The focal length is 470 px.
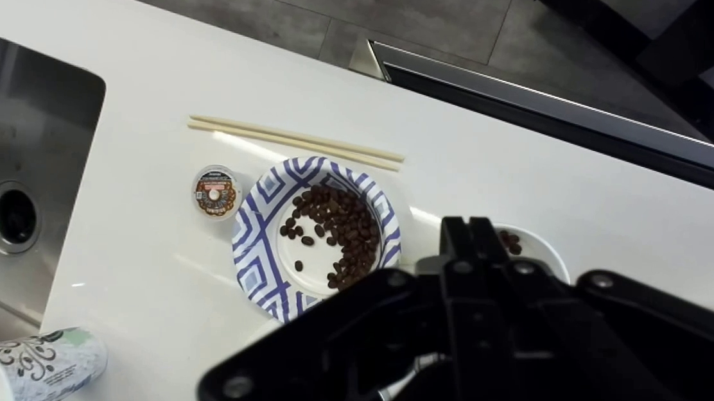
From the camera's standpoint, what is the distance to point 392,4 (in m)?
1.261

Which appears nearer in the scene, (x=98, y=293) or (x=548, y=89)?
(x=98, y=293)

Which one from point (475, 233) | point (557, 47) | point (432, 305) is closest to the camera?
point (432, 305)

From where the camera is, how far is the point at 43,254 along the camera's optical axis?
2.490 ft

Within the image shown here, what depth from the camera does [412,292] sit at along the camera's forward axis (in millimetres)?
119

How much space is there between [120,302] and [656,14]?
121.1 cm

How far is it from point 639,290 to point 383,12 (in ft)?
4.175

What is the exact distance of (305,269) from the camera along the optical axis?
1.453ft

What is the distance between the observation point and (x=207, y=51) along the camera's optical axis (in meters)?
0.470

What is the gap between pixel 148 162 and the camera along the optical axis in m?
0.495

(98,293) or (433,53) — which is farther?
(433,53)

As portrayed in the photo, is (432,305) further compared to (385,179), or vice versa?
(385,179)

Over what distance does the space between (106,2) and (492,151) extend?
42.4 centimetres

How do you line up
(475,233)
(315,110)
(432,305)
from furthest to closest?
(315,110)
(475,233)
(432,305)

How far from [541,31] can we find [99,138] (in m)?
1.037

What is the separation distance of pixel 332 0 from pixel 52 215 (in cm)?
90.1

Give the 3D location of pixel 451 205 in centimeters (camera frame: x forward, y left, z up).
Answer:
(40.7, -8.3, -0.5)

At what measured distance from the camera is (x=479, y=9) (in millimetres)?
1196

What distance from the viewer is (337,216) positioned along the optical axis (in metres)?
0.428

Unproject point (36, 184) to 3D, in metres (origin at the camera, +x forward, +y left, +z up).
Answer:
(0.741, 0.487, 0.024)

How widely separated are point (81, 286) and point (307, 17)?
1.027 meters

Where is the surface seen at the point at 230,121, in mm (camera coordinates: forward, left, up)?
(464, 123, 77)

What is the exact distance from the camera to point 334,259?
0.434m
